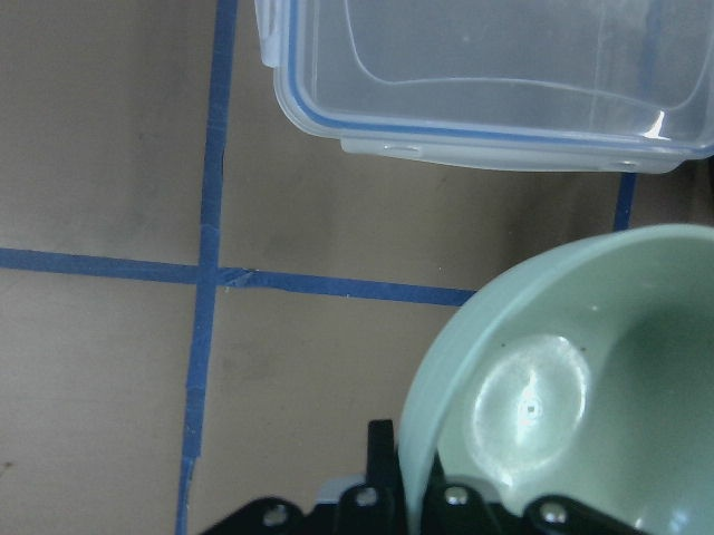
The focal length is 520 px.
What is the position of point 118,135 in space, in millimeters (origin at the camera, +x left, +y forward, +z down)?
(121, 261, -67)

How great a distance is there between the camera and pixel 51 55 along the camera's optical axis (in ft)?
0.821

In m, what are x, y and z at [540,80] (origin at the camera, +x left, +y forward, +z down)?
(-0.075, 0.215, -0.078)

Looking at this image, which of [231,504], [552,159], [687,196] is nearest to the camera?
[552,159]

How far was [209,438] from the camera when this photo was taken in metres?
0.291

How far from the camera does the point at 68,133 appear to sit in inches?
10.11

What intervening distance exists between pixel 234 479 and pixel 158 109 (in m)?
0.207

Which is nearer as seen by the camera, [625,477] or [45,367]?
[625,477]

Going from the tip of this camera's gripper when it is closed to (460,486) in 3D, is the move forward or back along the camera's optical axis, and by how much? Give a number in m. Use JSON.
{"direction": "back", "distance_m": 0.045}

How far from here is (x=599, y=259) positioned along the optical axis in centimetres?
17.0

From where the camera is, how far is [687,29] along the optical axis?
0.223 m

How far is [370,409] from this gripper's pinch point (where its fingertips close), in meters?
0.146

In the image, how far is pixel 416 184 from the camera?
0.951 feet

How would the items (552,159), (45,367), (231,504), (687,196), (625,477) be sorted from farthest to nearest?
1. (687,196)
2. (231,504)
3. (45,367)
4. (552,159)
5. (625,477)

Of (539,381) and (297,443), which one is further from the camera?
(297,443)

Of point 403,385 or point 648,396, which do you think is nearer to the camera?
point 648,396

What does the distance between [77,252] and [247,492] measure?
0.162 meters

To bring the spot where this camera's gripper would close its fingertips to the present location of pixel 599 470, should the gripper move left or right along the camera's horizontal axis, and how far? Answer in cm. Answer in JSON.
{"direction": "right", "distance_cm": 8.5}

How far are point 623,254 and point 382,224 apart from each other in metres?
0.146

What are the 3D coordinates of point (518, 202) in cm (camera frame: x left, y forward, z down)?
(-9.2, 30.2, -3.8)

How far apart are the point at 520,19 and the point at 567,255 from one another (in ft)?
0.391

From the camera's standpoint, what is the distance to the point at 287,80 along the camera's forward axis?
198 millimetres

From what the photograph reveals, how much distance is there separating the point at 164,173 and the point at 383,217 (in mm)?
118

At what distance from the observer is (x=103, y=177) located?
262 millimetres

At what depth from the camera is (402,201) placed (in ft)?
0.951

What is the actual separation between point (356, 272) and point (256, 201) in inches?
2.65

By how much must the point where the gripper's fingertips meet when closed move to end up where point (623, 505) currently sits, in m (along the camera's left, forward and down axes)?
(-0.090, 0.040, 0.035)
